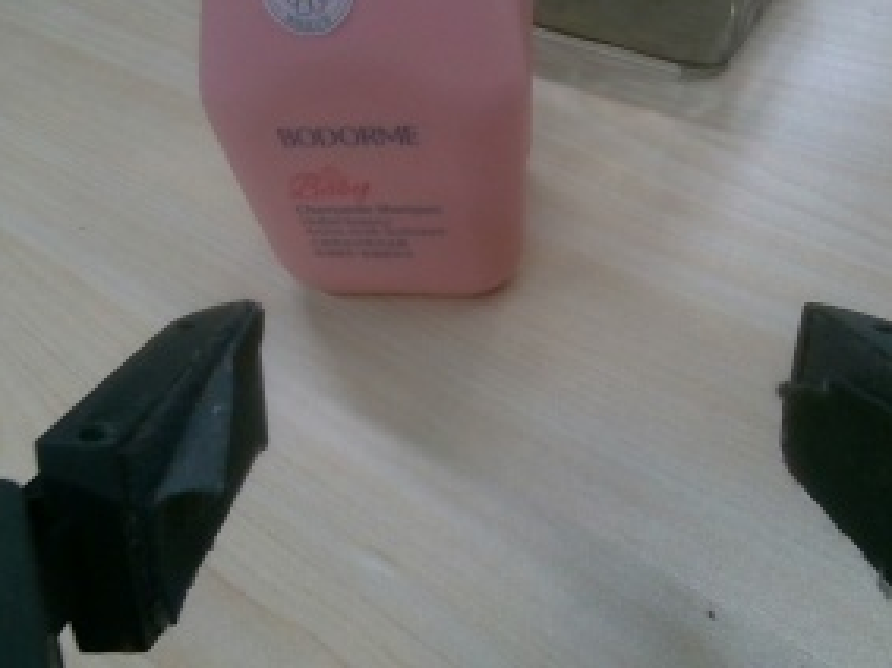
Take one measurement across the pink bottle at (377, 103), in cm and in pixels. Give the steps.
Actual size ≈ 6.7 cm
Edge pixels: (203, 103), (531, 103)
Size in the image = 531 - 203 = 328 px
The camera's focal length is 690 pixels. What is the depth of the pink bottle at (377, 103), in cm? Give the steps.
Depth = focal length × actual size / size in the image = 690 × 6.7 / 328 = 14.1 cm
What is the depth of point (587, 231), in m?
0.201
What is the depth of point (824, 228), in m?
0.192
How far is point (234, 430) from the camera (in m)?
0.088
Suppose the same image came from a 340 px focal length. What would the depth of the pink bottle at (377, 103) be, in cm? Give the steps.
Depth = focal length × actual size / size in the image = 340 × 6.7 / 328 = 6.9 cm
